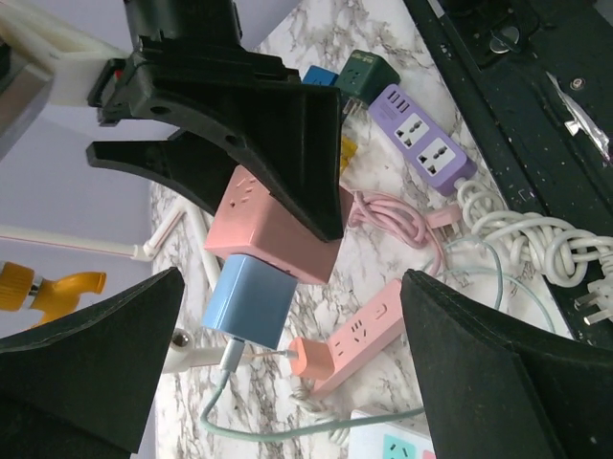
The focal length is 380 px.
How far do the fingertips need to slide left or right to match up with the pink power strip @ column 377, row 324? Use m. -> 0.081 metres to the right
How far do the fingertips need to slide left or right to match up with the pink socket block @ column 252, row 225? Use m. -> 0.022 metres to the left
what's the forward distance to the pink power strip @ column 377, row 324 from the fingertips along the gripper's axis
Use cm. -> ~10.3 centimetres
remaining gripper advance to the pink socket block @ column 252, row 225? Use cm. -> ~4.5 centimetres
